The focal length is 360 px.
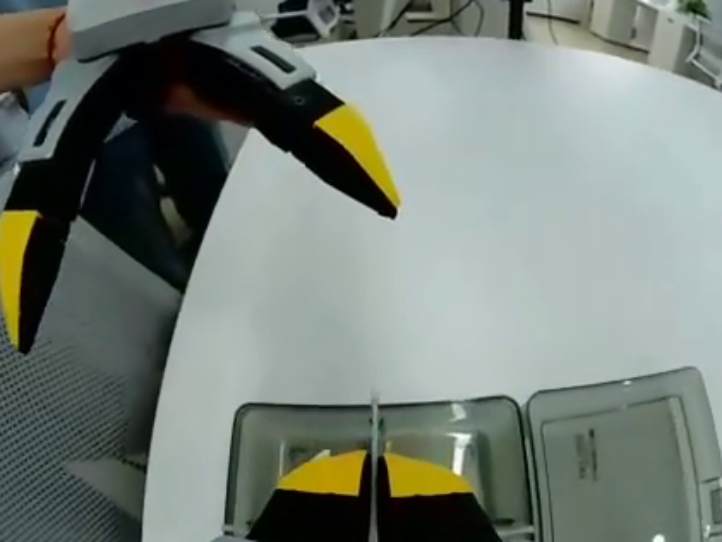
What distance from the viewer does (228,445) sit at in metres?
0.171

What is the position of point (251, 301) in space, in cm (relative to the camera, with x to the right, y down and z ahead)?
(-7.2, 1.9, 22.9)

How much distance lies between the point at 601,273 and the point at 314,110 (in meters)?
0.207

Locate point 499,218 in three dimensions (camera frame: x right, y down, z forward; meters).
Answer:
(0.100, -0.039, 0.248)

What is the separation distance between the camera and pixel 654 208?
0.793 ft

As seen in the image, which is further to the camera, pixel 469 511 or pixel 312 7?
pixel 312 7

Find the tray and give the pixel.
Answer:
(256, 465)

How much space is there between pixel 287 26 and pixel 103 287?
2163 mm

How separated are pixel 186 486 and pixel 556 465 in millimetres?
186

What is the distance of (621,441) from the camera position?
12.1 centimetres

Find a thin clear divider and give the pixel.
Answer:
(374, 426)

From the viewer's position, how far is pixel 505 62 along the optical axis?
17.74 inches

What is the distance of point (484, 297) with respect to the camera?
0.687 ft

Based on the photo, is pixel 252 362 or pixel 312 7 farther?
pixel 312 7

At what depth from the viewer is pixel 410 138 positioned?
1.063ft

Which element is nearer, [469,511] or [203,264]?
[469,511]

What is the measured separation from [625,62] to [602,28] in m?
4.158

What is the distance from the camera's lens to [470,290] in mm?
214

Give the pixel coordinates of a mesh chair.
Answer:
(16, 525)

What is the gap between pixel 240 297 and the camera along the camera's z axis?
0.760ft
